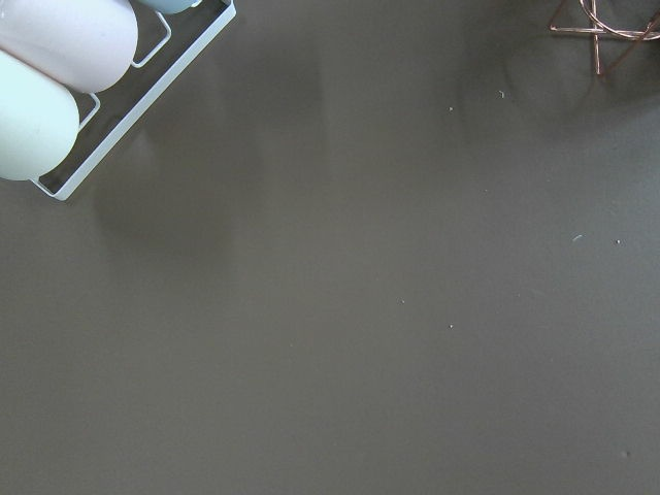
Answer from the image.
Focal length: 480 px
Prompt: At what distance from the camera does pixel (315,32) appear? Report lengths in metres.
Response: 0.426 metres

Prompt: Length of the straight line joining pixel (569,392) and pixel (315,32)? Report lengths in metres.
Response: 0.367 metres

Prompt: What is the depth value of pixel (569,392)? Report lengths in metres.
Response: 0.372 metres

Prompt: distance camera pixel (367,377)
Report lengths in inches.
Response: 14.8 inches

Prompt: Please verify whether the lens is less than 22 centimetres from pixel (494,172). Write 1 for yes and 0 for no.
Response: 0

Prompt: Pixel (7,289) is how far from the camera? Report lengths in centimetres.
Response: 39.3 centimetres

